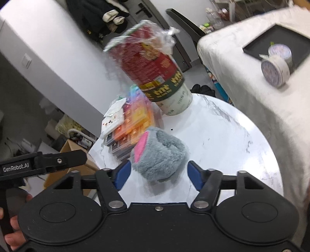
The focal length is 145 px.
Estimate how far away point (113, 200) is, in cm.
5.9
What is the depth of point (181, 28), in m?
1.36
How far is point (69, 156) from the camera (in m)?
0.13
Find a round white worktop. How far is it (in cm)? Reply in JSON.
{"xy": [232, 139], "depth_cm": 20.8}
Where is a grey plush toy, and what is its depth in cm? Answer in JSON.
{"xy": [159, 155], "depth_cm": 20.4}
